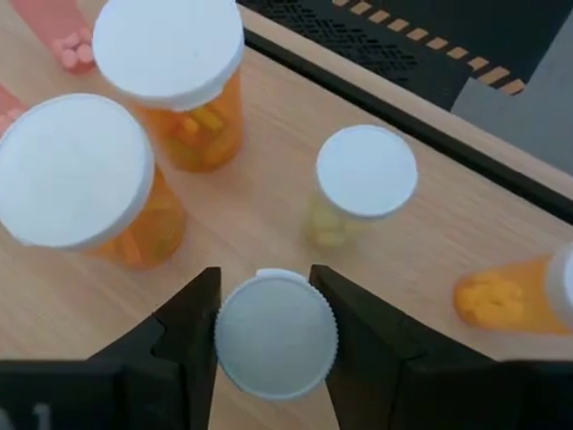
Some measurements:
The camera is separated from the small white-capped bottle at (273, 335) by 8.5 centimetres.
